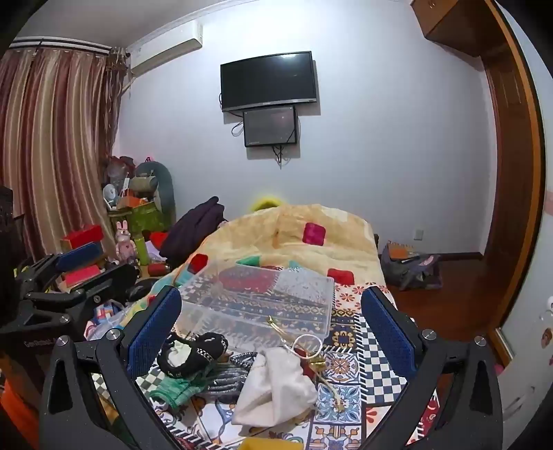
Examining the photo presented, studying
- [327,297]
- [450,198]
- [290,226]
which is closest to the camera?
[327,297]

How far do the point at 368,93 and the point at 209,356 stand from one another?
5.764 feet

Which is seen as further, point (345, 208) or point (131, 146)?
point (131, 146)

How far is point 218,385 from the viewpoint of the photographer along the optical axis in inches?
8.45

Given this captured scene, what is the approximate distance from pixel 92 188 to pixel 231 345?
196.1 centimetres

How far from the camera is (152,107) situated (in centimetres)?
162.6

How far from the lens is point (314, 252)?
73.9 centimetres

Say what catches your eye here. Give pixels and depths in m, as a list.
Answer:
- black garment [194, 353]: 0.216 m
- white pouch [277, 391]: 0.182 m
- gold ribbon [317, 363]: 0.244 m

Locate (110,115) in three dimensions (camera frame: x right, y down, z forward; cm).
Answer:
(-169.1, -121.3, 154.4)

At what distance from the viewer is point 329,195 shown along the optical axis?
1.588m

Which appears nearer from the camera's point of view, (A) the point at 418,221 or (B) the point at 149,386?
(B) the point at 149,386

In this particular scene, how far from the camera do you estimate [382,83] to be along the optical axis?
1185 mm

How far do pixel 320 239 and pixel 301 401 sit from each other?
2.181 ft

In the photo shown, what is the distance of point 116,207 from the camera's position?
146.5 cm

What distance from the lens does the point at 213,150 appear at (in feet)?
5.440

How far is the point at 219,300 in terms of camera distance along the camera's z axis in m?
0.434

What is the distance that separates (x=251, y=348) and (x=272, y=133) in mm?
1443

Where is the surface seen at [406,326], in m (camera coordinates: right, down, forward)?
(0.059, 0.042, 0.072)
